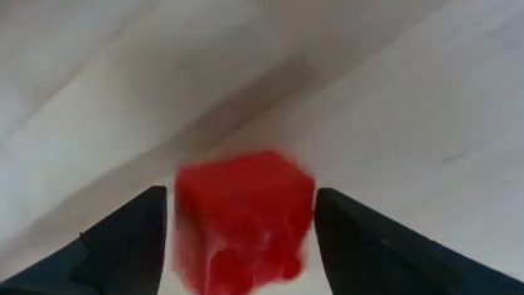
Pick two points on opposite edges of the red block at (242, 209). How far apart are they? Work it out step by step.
Physical span ≈ 3.5 cm
Opposite edges: (233, 158), (256, 288)
Apparent span = √((256 - 233)² + (288 - 158)²) = 132 px
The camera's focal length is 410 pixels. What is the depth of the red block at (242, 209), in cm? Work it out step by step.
Depth = focal length · physical span / apparent span = 410 · 3.5 / 132 = 10.9 cm
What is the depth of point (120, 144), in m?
0.130
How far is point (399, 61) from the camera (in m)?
0.107
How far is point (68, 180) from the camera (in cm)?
13.8
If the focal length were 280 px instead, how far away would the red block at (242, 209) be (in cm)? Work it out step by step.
Depth = focal length · physical span / apparent span = 280 · 3.5 / 132 = 7.4 cm
